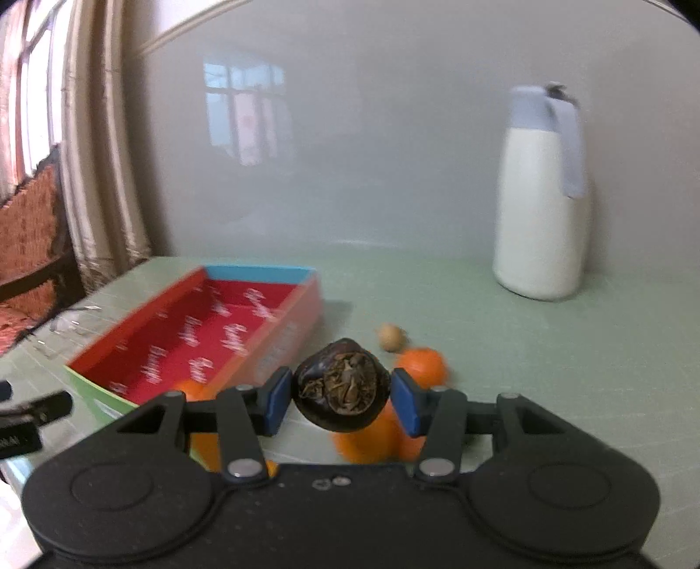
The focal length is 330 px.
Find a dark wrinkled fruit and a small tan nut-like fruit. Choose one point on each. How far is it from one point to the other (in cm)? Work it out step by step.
Dark wrinkled fruit: at (341, 386), depth ≈ 12.9 cm
Small tan nut-like fruit: at (392, 338), depth ≈ 30.3 cm
Offset across the image ≈ 4.8 cm
Depth offset = 30.3 - 12.9 = 17.4 cm
Straight-line distance = sqrt(offset across the image^2 + depth offset^2) = sqrt(4.8^2 + 17.4^2) = 18.0 cm
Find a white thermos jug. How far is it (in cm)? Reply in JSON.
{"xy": [543, 222], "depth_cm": 32.7}
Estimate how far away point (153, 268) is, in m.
0.624
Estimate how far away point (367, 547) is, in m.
0.038
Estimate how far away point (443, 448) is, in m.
0.063
